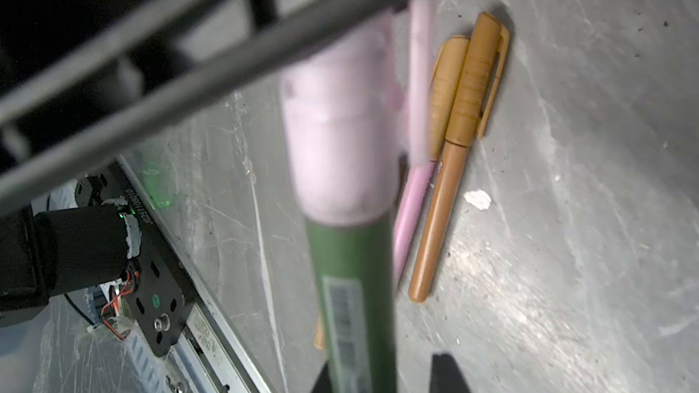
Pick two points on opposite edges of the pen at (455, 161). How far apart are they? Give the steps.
Real size ~ 13.3 cm
Opposite edges: (415, 301), (496, 20)
Size in pixels = sqrt((496 - 415)**2 + (301 - 20)**2) = 292 px
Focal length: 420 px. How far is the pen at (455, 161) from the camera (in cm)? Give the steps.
Distance from the camera = focal length * real size / size in pixels = 420 * 13.3 / 292 = 19.1 cm
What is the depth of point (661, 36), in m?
0.163
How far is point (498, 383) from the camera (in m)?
0.198
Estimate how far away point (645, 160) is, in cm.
16.6
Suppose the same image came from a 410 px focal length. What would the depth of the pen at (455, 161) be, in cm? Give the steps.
Distance from the camera = focal length * real size / size in pixels = 410 * 13.3 / 292 = 18.7 cm
